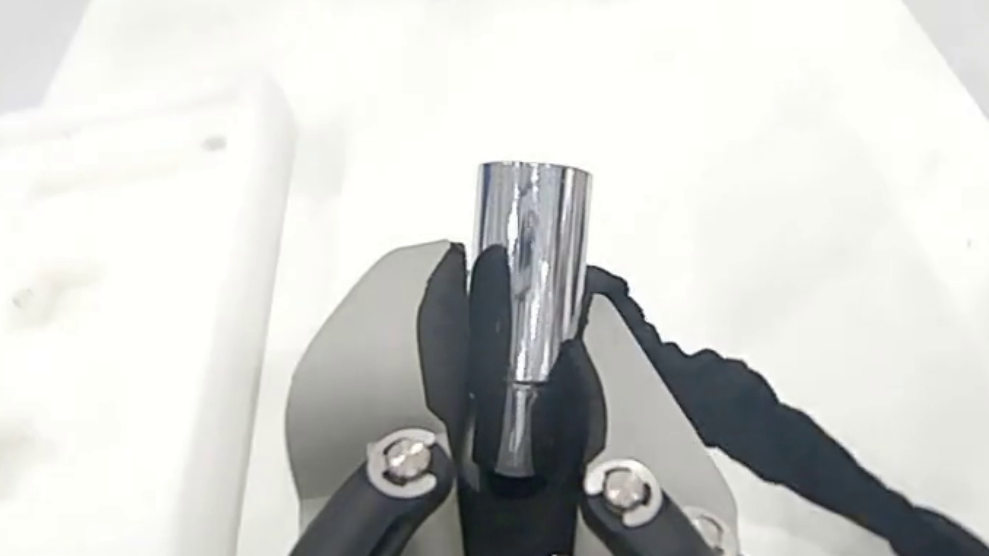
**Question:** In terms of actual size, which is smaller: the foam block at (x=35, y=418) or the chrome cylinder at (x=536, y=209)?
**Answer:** The chrome cylinder

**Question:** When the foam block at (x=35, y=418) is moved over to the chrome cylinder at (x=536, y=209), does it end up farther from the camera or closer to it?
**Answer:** Closer

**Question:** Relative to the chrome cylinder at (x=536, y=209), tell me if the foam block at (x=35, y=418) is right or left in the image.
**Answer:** Left

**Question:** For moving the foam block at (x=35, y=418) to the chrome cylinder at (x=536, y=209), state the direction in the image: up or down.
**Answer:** Up

